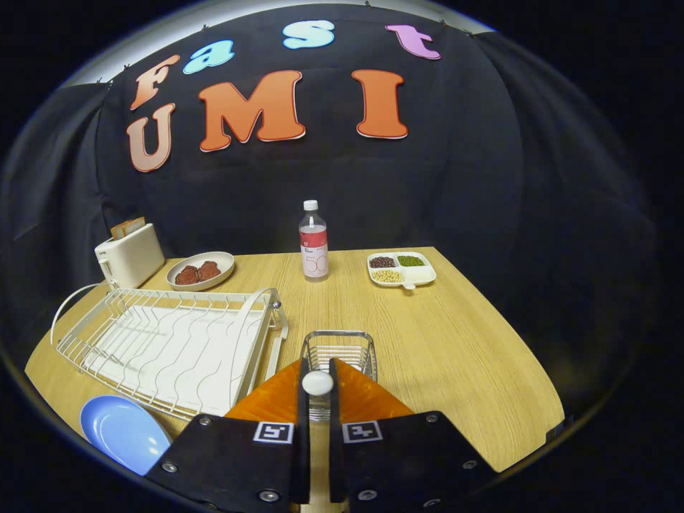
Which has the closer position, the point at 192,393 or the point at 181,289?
the point at 192,393

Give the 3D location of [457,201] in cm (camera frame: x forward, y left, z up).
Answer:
(65.5, -36.5, 20.0)

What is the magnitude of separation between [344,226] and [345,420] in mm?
649

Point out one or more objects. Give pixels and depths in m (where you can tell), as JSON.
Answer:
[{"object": "white wire dish rack", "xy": [168, 345]}, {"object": "spoon", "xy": [317, 382], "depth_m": 0.098}, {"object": "blue plate", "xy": [123, 431]}, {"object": "water bottle", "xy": [314, 243]}, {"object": "small wire basket", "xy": [339, 345]}, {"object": "white toaster", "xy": [127, 254], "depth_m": 0.419}]

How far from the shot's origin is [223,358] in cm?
27.3

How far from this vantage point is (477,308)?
375mm

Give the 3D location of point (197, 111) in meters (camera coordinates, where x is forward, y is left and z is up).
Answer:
(0.502, 0.445, 0.556)

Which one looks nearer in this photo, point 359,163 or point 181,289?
point 181,289

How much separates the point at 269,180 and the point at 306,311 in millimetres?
456

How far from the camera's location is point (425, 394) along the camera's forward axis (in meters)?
0.22

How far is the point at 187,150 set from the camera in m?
0.57

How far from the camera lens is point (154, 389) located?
7.43 inches

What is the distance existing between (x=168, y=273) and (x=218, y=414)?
1.528ft

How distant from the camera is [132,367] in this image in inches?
8.28

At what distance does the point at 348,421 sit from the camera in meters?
0.07

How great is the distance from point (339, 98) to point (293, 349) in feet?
2.31

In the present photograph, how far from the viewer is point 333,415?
76 millimetres

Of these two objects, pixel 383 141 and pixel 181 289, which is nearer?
pixel 181 289
